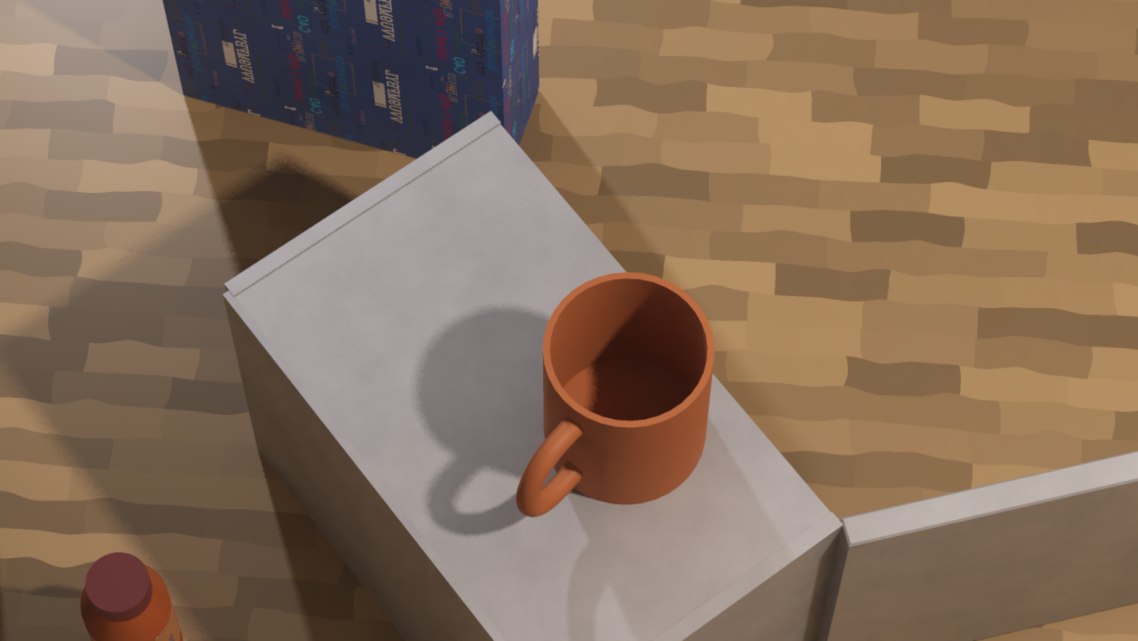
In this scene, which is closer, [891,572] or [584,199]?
[891,572]

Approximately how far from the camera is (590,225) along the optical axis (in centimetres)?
160.3

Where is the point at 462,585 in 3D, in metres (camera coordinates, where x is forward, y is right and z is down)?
(1.327, -0.046, 0.116)

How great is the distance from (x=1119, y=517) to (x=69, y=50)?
0.630 meters

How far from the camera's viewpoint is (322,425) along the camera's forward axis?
53.75 inches

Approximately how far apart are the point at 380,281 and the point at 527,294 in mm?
68

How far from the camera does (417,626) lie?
57.16 inches

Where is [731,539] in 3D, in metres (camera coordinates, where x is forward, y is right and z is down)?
(1.336, 0.071, 0.096)

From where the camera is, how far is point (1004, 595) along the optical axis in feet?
4.748

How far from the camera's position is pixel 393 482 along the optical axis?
1.348 metres

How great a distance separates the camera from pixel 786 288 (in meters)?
1.587

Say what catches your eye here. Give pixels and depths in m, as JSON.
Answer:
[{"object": "bottle", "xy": [127, 602], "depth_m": 1.417}]

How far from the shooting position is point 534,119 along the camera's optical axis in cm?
163.0

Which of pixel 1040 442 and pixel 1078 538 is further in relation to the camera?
pixel 1040 442

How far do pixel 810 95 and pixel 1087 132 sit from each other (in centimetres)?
15.0

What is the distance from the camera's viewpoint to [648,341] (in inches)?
53.16

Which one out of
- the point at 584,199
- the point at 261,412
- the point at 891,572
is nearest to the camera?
the point at 891,572

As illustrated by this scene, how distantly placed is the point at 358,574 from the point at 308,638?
40 mm
